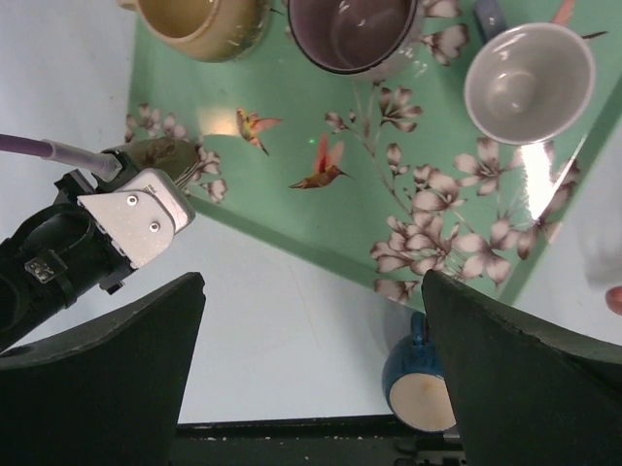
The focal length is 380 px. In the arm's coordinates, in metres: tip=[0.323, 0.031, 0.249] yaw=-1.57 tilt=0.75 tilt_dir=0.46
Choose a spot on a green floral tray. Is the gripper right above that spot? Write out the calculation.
Green floral tray: at (432, 196)
Where the gripper would land: (408, 199)
Offset right in the image: about 0.021 m
Offset up in the image: about 0.004 m
Image right, in the arm's axes = (cos(yaw), sin(yaw)) = (cos(-1.57), sin(-1.57)) = (0.001, -1.000)
Image up, in the arm's axes = (-sin(yaw), cos(yaw)) = (1.000, 0.001)
Move = offset right * image right + offset up * image up = 0.021 * (0.001, -1.000) + 0.004 * (1.000, 0.001) = (0.004, -0.021) m
Goal = tip + move = (0.323, 0.031) + (0.004, -0.021) = (0.327, 0.010) m
Length of the move = sqrt(0.004^2 + (-0.021)^2) = 0.021 m
Lined up (within 0.02 m)? 0.021 >= 0.02, so no
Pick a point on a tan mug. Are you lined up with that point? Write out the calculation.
Tan mug: at (208, 29)
Where the gripper would land: (408, 199)
Offset right in the image: about -0.141 m
Offset up in the image: about 0.137 m
Image right, in the arm's axes = (cos(yaw), sin(yaw)) = (cos(-1.57), sin(-1.57)) = (0.001, -1.000)
Image up, in the arm's axes = (-sin(yaw), cos(yaw)) = (1.000, 0.001)
Move = offset right * image right + offset up * image up = -0.141 * (0.001, -1.000) + 0.137 * (1.000, 0.001) = (0.137, 0.141) m
Goal = tip + move = (0.323, 0.031) + (0.137, 0.141) = (0.460, 0.172) m
Length of the move = sqrt(0.137^2 + 0.141^2) = 0.197 m
Lined up (within 0.02 m)? 0.197 >= 0.02, so no
